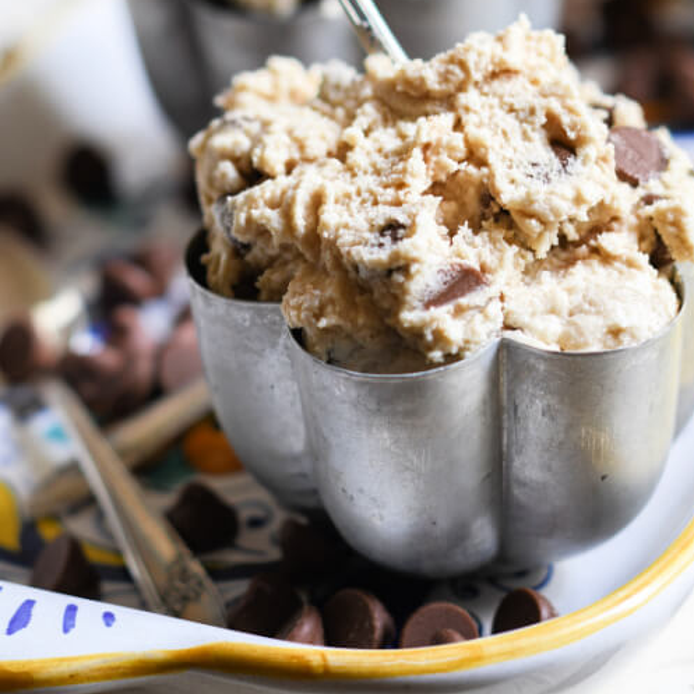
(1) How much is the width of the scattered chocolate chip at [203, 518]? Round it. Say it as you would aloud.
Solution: One centimetre.
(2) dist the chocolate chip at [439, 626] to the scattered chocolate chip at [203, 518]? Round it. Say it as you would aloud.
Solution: Five centimetres.
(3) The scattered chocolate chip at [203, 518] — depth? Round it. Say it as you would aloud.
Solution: Thirty-two centimetres.
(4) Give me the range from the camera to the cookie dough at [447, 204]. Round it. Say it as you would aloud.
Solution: Twenty-nine centimetres.
